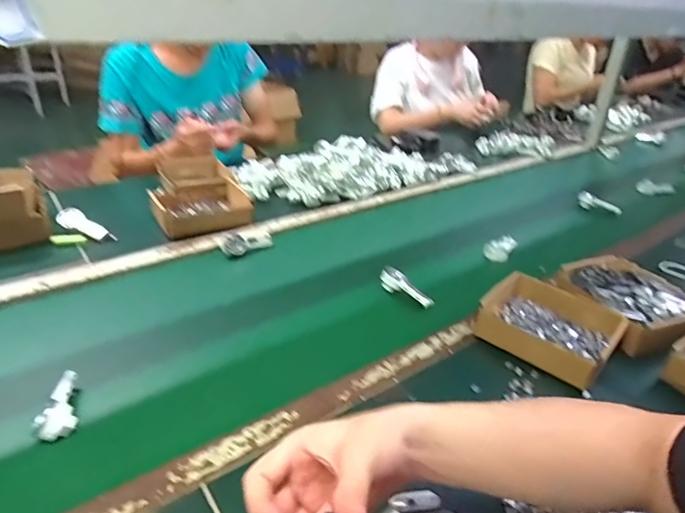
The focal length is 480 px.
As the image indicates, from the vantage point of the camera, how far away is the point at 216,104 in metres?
1.353

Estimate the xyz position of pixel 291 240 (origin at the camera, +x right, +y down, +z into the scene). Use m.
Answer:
(-0.100, -0.032, 0.939)

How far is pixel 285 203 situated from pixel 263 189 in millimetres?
68

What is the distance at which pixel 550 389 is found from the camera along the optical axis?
60.5 cm

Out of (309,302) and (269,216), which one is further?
(269,216)

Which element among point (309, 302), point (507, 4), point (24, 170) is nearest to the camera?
point (507, 4)

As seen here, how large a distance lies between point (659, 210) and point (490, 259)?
65.2cm

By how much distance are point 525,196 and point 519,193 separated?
0.017 metres

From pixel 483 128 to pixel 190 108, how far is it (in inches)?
36.96

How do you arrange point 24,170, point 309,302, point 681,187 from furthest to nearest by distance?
1. point 681,187
2. point 24,170
3. point 309,302

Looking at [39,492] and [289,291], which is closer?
[39,492]

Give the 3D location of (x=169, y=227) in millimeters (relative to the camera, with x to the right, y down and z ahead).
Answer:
(-323, -55, 902)

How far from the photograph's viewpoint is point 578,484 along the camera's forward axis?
38.1 cm

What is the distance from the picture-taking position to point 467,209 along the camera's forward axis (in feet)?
3.742

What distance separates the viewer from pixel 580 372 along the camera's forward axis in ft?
1.956

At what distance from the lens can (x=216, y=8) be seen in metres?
0.335

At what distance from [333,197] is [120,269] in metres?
0.472

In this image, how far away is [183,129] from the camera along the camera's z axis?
1.149 metres

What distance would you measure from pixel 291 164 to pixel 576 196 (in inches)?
27.00

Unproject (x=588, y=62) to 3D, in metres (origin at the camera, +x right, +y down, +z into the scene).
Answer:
(1.043, -0.821, 1.989)

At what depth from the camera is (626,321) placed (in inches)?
25.80

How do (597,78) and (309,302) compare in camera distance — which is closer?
(309,302)

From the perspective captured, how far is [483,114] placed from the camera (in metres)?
1.587
